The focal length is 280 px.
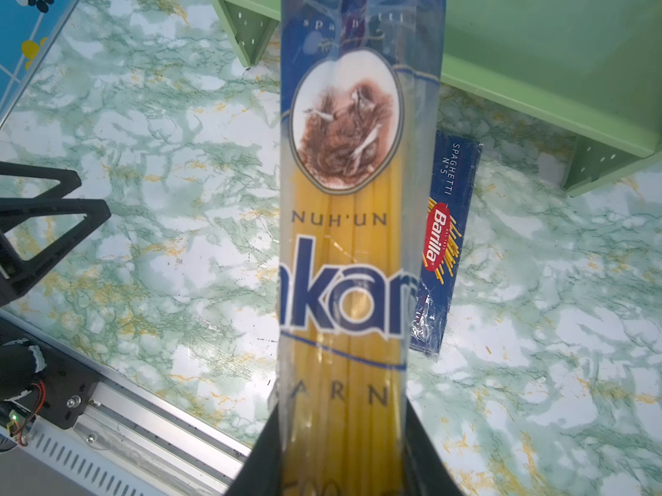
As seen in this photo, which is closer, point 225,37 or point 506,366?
point 506,366

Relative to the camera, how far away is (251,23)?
0.387 meters

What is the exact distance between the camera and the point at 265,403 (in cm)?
36.5

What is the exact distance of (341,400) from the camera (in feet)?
0.194

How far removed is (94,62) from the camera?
44.7 centimetres

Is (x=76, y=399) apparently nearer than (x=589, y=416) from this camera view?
No

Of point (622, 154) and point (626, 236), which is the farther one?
point (626, 236)

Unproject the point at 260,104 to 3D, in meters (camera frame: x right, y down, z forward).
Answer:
(-0.107, -0.206, 0.420)

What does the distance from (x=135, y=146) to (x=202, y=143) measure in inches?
4.11

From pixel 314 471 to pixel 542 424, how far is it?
421mm

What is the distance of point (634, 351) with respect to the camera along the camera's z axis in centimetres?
34.6

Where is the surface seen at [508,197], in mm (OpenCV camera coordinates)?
(246, -66, 378)

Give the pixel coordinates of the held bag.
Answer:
[347, 215]

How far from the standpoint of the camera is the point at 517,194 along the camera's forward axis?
378 mm

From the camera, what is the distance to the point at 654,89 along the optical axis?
26.0 cm

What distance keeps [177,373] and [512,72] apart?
51.5cm

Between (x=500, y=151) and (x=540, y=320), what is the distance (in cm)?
22.3

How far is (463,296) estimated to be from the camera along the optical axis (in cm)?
36.6
